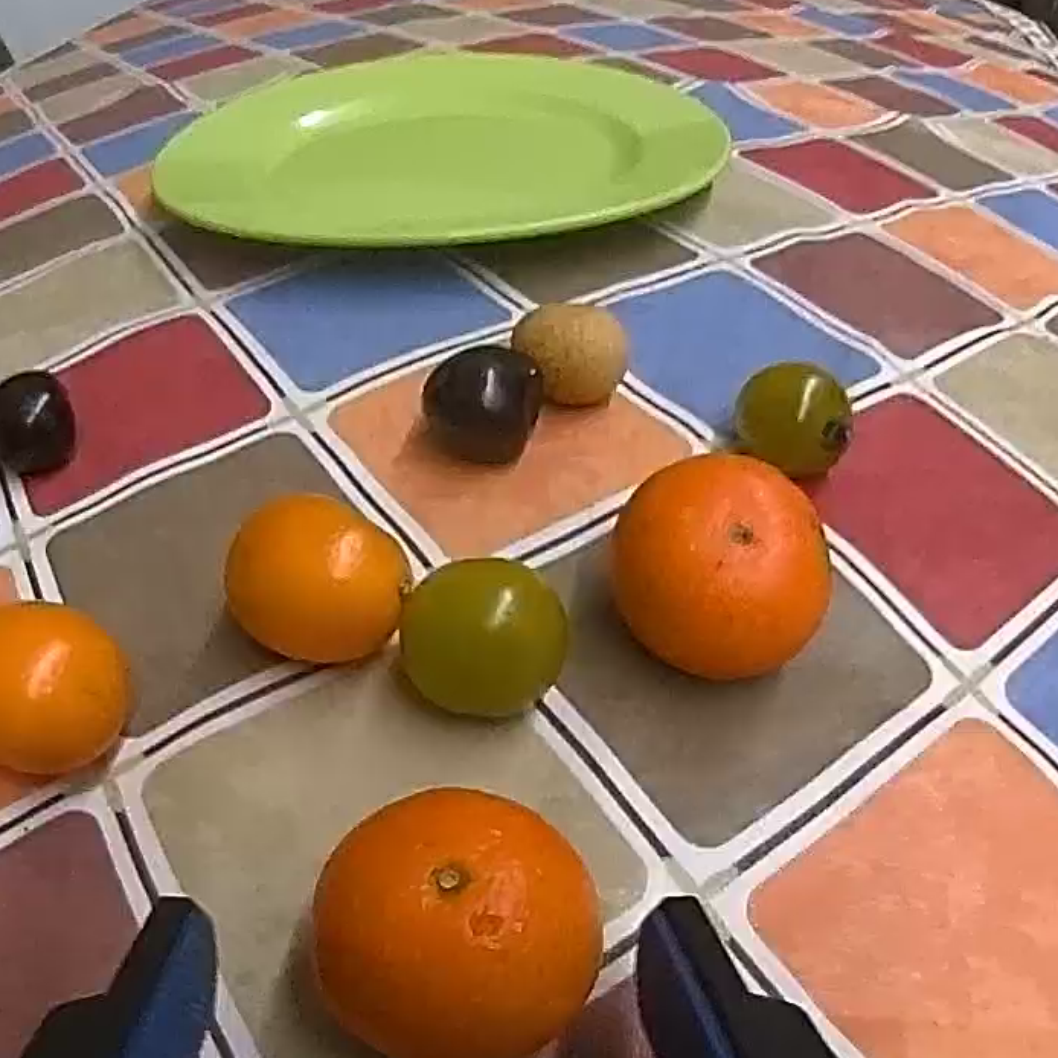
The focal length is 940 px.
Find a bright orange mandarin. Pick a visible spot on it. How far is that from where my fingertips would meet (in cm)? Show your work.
Where the fingertips would meet: pixel (434, 921), depth ≈ 12.9 cm
Bright orange mandarin: pixel (459, 927), depth ≈ 11.2 cm
Ahead = object depth − fingertip depth = 11.2 − 12.9 = -1.7 cm
Right of the fingertips ≈ 0.3 cm
Down from the fingertips ≈ -0.4 cm
Total distance = √(ahead² + right² + down²) = √((-1.7)² + 0.3² + (-0.4)²) = 1.8 cm
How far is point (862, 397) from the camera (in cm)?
22.6
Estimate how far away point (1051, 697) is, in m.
0.162
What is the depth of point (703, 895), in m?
0.144
